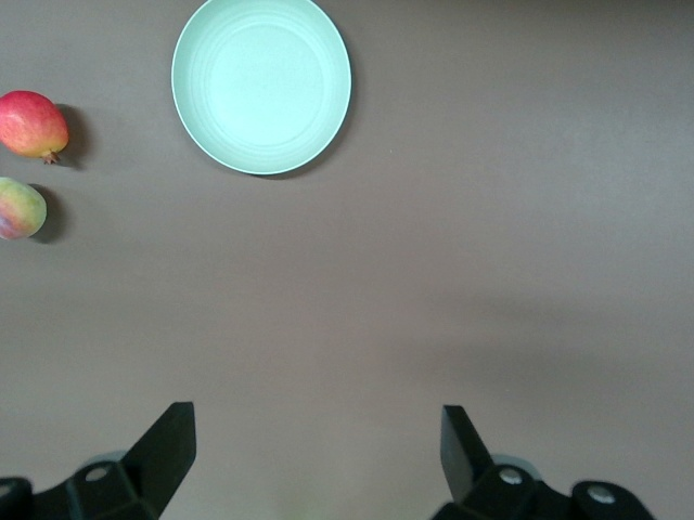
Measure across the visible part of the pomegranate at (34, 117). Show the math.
True size ≈ 8.0 cm
Edges: (34, 92), (34, 157)
Apparent size = 157 - 92 = 65 px
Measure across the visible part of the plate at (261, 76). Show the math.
True size ≈ 22.7 cm
Edges: (172, 87), (350, 87)
Apparent size = 350 - 172 = 178 px
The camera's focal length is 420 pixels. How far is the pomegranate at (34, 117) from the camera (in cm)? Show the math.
Distance = focal length · true size / apparent size = 420 · 8.0 / 65 = 51.7 cm
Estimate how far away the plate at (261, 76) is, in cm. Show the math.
Distance = focal length · true size / apparent size = 420 · 22.7 / 178 = 53.6 cm
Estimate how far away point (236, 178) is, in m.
0.57
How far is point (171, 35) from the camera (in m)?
0.54
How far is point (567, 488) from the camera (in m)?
0.62
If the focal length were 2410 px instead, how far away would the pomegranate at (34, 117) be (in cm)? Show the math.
Distance = focal length · true size / apparent size = 2410 · 8.0 / 65 = 296.6 cm
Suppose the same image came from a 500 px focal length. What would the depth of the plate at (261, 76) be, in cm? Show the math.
Distance = focal length · true size / apparent size = 500 · 22.7 / 178 = 63.8 cm
